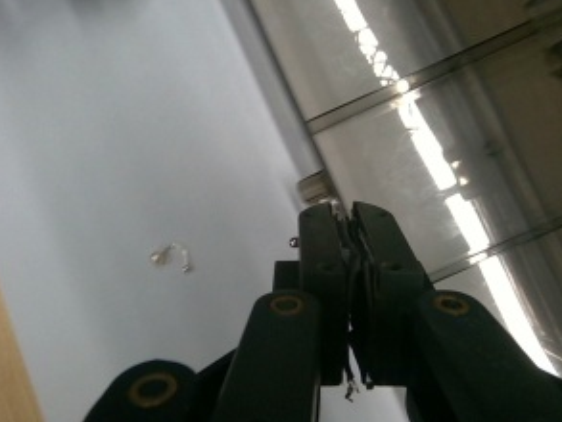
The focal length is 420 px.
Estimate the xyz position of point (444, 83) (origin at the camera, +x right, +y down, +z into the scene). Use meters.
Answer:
(0.067, -0.052, 0.168)

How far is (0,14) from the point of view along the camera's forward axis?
0.19 m

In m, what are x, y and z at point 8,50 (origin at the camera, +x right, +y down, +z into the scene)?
(-0.119, -0.070, 0.190)

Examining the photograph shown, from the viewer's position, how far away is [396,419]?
159 mm

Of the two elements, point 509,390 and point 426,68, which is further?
point 426,68

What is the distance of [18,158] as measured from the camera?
18.5 centimetres

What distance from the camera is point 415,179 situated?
166mm

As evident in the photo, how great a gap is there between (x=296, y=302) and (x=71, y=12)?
0.602 feet

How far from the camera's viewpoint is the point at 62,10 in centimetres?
19.0

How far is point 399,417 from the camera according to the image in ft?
0.52

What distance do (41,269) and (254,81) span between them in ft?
0.39

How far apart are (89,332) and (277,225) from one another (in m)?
0.09

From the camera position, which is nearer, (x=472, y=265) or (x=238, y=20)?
(x=472, y=265)

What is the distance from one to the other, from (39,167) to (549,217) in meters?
0.21

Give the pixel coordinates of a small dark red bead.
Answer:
(294, 240)

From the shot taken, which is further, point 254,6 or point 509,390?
point 254,6

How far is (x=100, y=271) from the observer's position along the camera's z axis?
17.6 cm

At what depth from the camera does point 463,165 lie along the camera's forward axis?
0.16 metres
